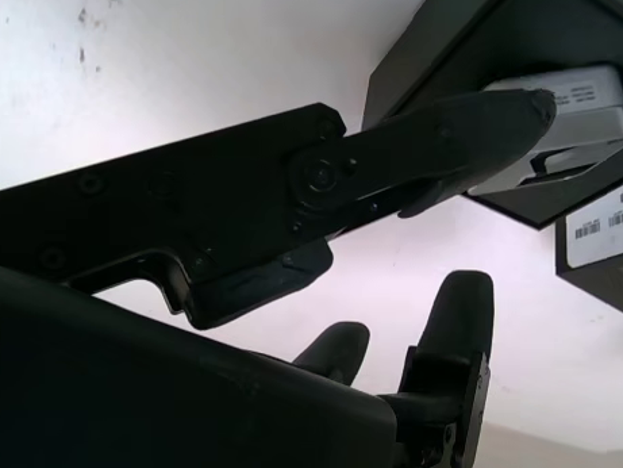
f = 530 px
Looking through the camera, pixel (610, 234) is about 9.0 in away.
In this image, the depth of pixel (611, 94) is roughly 5.5 in.
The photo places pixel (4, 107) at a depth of 10.4 in.
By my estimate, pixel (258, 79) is 8.6 in from the camera.
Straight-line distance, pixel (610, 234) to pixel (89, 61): 9.3 in.
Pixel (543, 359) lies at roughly 18.2 in from the camera.
